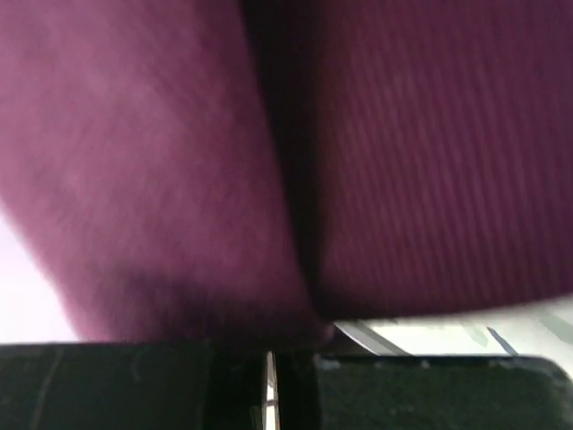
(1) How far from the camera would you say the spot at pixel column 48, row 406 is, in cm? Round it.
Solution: 3
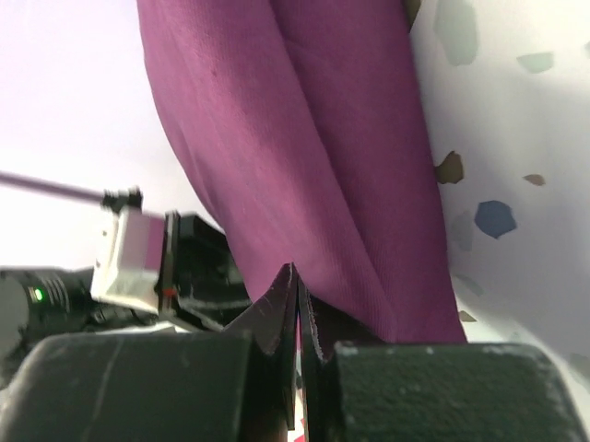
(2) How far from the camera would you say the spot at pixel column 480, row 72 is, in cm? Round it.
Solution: 9
